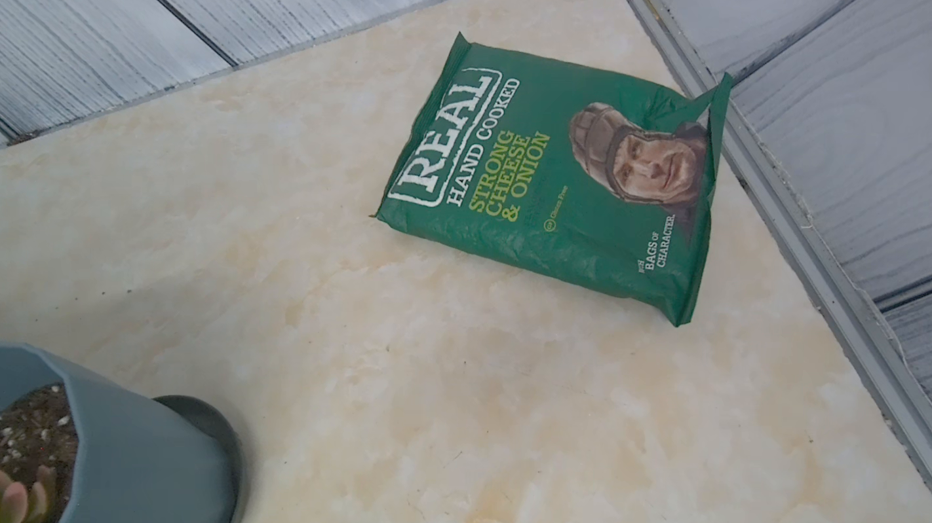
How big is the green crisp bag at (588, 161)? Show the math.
Actual size: about 24.3 cm
Edge pixels: (423, 105), (710, 203)
Apparent size = sqrt((710 - 423)^2 + (203 - 105)^2) = 303 px
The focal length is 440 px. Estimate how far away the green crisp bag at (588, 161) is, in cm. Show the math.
Depth = focal length * actual size / apparent size = 440 * 24.3 / 303 = 35.3 cm
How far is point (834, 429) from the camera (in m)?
0.270
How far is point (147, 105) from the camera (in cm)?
43.7
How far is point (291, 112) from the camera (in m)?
0.415
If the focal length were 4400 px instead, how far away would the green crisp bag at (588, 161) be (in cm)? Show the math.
Depth = focal length * actual size / apparent size = 4400 * 24.3 / 303 = 352.9 cm
